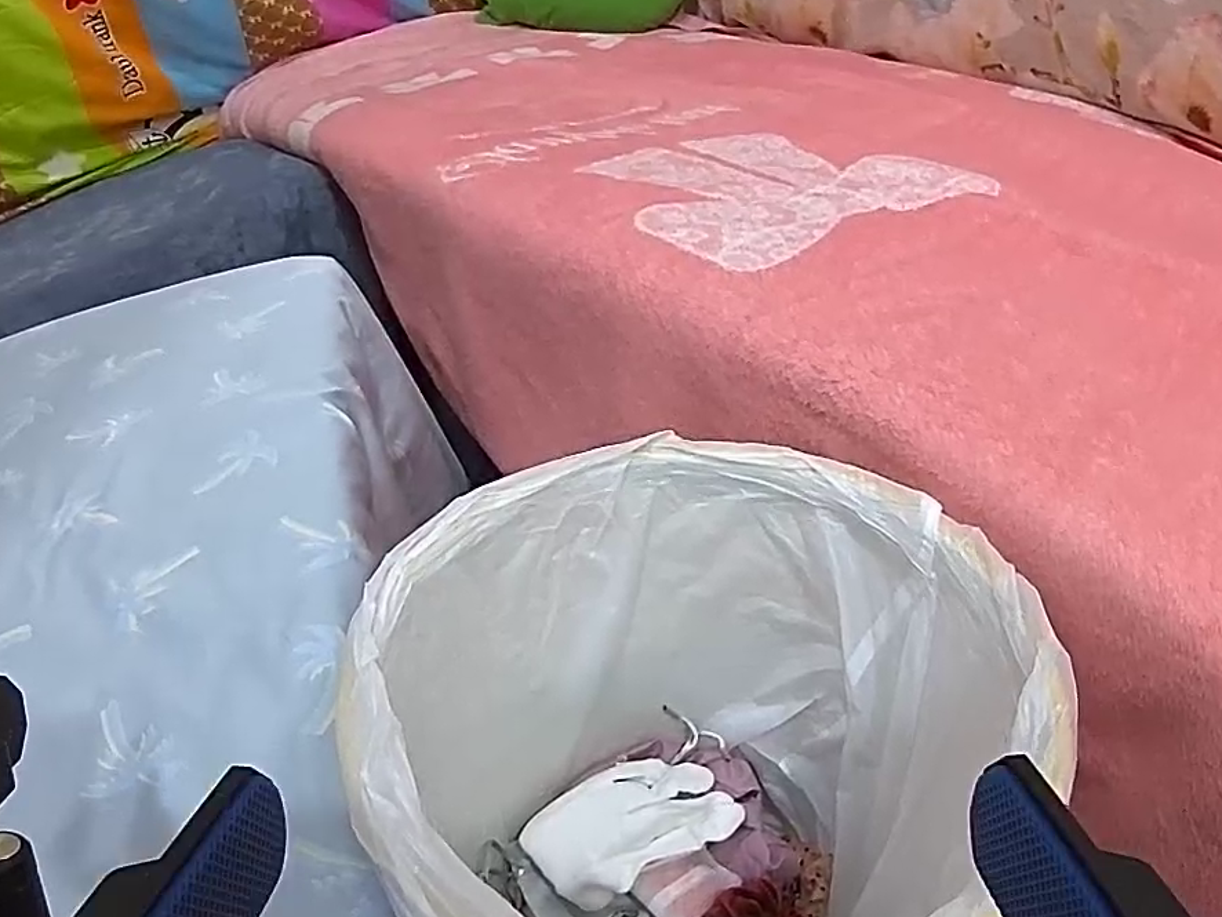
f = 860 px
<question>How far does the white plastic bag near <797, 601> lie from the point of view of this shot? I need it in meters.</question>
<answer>roughly 0.388 meters</answer>
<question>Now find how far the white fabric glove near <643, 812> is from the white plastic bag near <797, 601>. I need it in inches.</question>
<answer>roughly 5.0 inches</answer>
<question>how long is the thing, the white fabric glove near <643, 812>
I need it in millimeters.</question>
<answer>roughly 98 millimeters</answer>
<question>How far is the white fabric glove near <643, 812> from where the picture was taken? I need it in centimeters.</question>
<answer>roughly 40.6 centimeters</answer>
